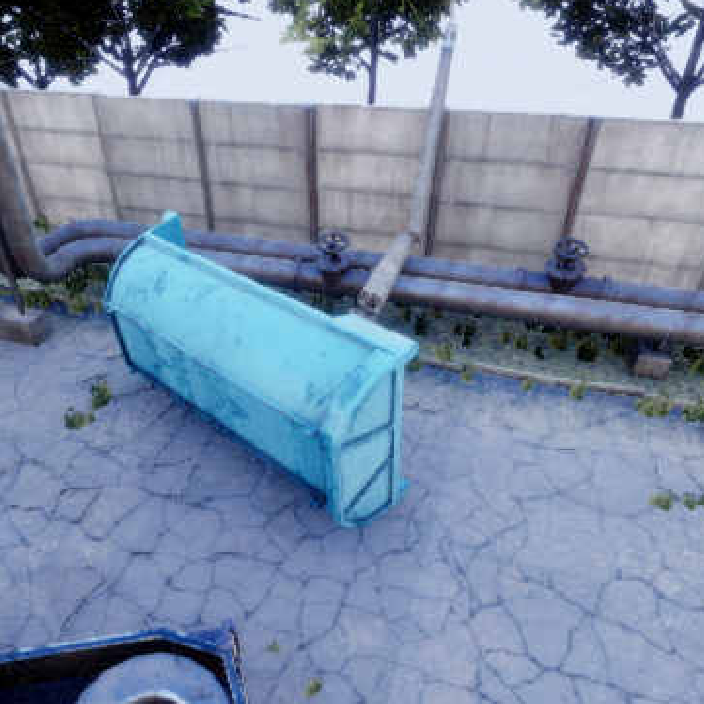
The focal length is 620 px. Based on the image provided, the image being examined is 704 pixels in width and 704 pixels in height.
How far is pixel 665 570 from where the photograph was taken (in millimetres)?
8788

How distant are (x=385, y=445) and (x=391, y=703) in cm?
326

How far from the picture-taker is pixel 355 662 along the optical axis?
289 inches

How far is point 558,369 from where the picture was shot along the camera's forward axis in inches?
504

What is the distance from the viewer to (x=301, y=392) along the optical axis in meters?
8.16

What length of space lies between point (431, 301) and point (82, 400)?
711 cm

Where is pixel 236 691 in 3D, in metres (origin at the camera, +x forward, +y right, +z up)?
(4.21, -0.84, -2.48)

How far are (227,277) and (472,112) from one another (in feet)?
23.2

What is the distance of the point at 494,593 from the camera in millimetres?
8303

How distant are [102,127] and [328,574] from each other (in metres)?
13.2

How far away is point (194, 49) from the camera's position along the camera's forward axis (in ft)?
60.8

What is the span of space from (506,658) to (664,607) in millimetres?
2301

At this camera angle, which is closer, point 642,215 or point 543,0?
point 642,215

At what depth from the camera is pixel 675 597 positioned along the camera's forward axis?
8.41 metres

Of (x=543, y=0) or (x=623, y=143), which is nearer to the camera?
(x=623, y=143)

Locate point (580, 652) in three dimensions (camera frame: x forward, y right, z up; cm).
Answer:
(765, 277, -373)

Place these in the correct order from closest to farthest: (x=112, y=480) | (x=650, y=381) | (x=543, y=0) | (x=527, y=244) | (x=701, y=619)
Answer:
(x=701, y=619)
(x=112, y=480)
(x=650, y=381)
(x=527, y=244)
(x=543, y=0)

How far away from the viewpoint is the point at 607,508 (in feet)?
31.9

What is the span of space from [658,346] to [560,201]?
3.92m

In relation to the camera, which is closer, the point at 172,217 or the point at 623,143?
the point at 172,217

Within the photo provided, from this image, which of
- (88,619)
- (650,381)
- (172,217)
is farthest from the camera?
(650,381)

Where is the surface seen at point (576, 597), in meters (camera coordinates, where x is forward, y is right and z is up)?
(8.33, 2.93, -3.30)

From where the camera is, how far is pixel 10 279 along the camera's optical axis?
493 inches
